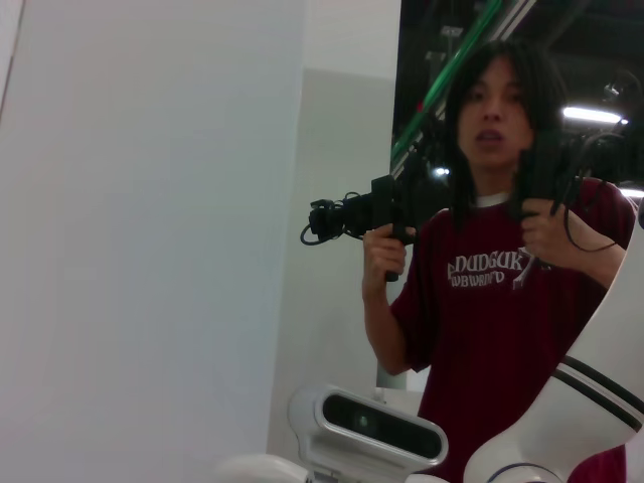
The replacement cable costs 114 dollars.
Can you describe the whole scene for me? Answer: A person with long dark hair and a dark red T-shirt stands holding a black handheld device in each hand. White robot parts, including one with a dark camera-like panel, are in front of them. A plain pale wall or panel fills the left side, and there are bright lights and a green pipe or beam overhead.
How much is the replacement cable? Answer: 114 dollars
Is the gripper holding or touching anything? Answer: No gripper can be seen holding or touching anything in this view.
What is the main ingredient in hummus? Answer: Chickpeas
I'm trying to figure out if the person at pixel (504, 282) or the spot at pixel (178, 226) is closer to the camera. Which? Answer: The spot at pixel (178, 226)
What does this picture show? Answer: It shows someone holding up two black handheld devices behind white robotic equipment in an indoor space.
